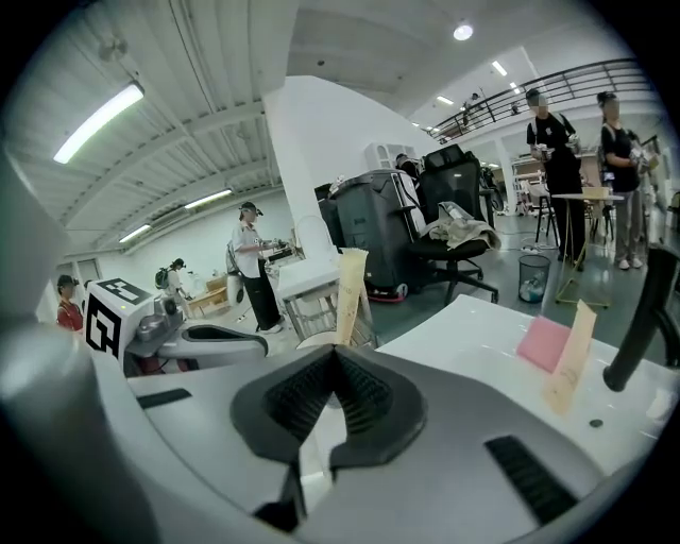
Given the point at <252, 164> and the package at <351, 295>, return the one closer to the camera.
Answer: package at <351, 295>
